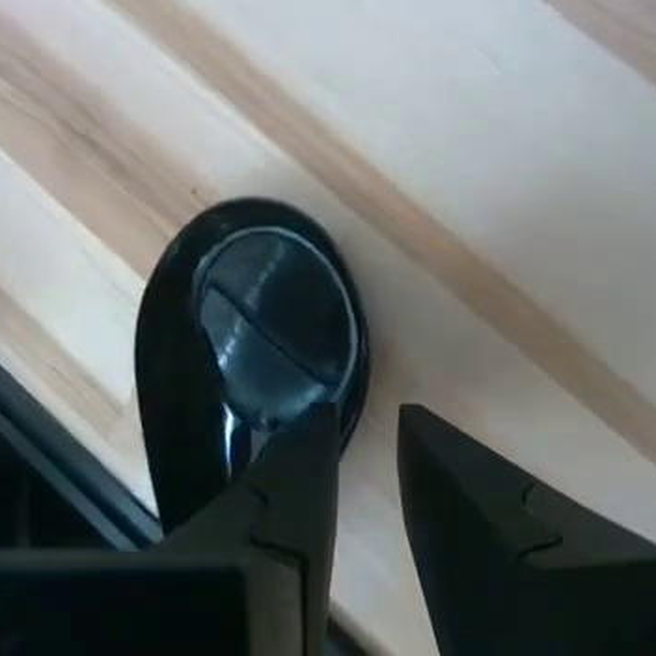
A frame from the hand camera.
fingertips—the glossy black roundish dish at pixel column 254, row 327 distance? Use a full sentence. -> Measured from the fingertips, the glossy black roundish dish is 1.2 inches away.
